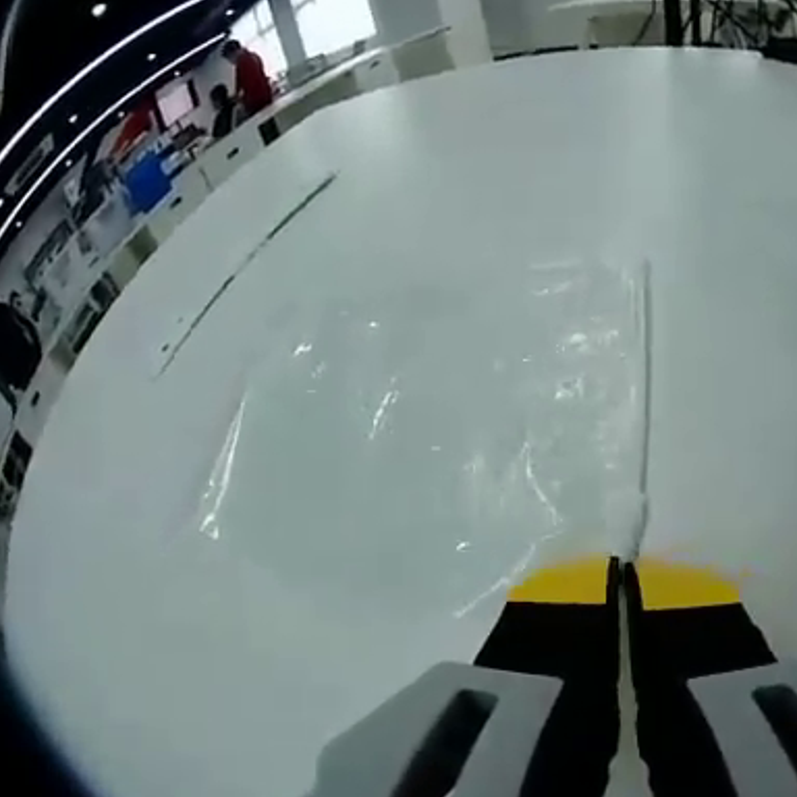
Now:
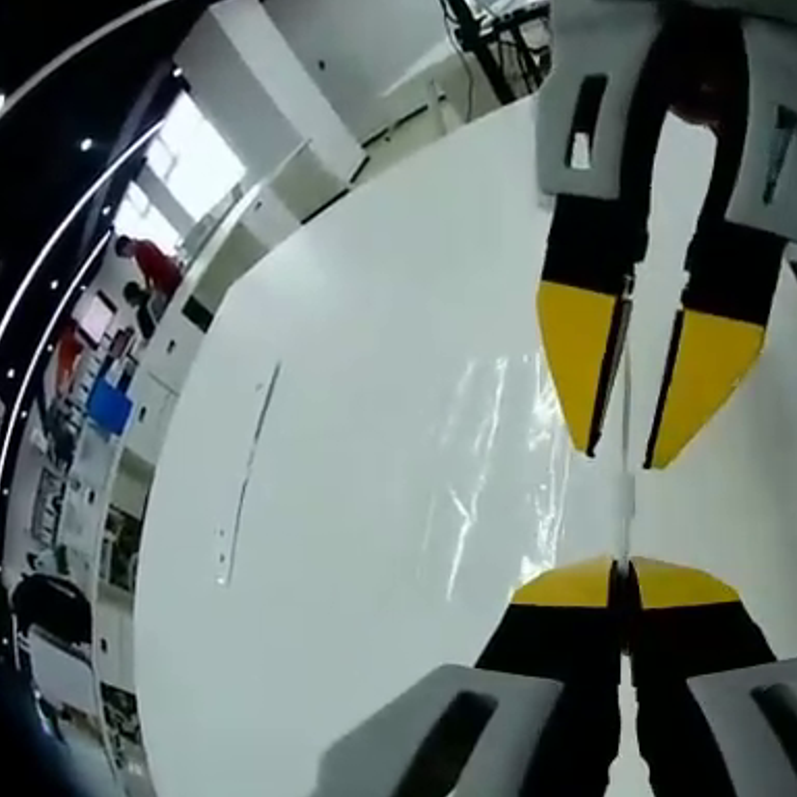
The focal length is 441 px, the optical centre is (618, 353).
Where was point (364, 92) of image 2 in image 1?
[518, 7]
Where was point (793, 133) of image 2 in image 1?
moved
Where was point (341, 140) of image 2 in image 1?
[477, 41]
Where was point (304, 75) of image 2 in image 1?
out of view
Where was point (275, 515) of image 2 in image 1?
[240, 325]
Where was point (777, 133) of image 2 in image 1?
moved
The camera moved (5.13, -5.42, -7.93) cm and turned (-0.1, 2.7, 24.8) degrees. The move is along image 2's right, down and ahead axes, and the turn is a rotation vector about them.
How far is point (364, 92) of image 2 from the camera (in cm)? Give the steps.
In image 1: (518, 7)
Lens distortion: too large to triangulate
Depth by eye ≈ 353.0 cm
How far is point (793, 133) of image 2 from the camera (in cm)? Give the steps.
In image 1: it moved, so can't triangulate
Depth by eye ≈ 10.4 cm
